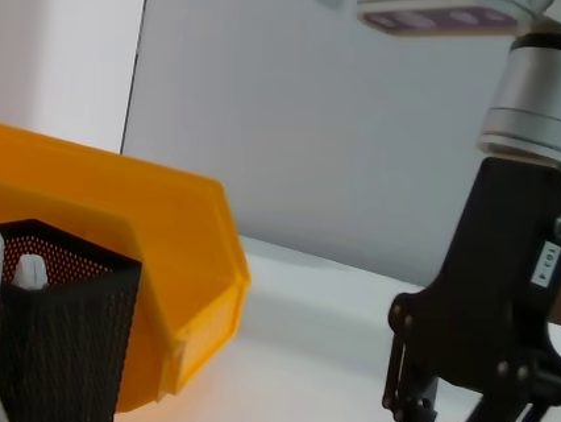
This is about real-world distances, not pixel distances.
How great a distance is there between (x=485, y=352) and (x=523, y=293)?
0.027 meters

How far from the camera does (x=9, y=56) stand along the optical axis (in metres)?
0.664

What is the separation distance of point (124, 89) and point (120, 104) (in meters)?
0.018

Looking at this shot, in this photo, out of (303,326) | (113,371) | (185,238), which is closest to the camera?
(113,371)

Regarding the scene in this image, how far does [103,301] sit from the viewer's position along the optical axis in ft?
1.139

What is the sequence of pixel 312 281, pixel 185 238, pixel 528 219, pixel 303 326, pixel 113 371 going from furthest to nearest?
pixel 312 281 > pixel 303 326 > pixel 185 238 > pixel 113 371 > pixel 528 219

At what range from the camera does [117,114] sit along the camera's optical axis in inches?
34.73

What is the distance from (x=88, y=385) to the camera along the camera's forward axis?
1.167 feet

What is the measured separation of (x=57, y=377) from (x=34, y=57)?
43.6 centimetres

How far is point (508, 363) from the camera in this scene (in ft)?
1.018

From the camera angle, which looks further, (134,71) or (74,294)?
(134,71)

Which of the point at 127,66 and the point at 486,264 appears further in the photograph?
the point at 127,66

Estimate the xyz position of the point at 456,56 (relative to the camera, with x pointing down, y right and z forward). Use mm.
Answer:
(-156, 176, 819)

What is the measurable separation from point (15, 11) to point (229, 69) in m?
0.270

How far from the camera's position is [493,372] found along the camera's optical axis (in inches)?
12.32

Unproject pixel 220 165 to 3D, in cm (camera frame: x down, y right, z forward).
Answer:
(-5.1, -6.7, 89.3)

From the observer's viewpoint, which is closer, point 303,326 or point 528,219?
point 528,219

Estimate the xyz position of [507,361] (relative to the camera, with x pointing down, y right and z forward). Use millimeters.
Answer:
(57, 86, 311)

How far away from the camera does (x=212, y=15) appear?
86.1 cm

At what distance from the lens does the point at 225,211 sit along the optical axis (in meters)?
0.522

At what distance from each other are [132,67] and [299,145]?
0.206 m

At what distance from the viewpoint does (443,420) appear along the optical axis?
0.534 metres

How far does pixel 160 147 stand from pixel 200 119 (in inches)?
2.32
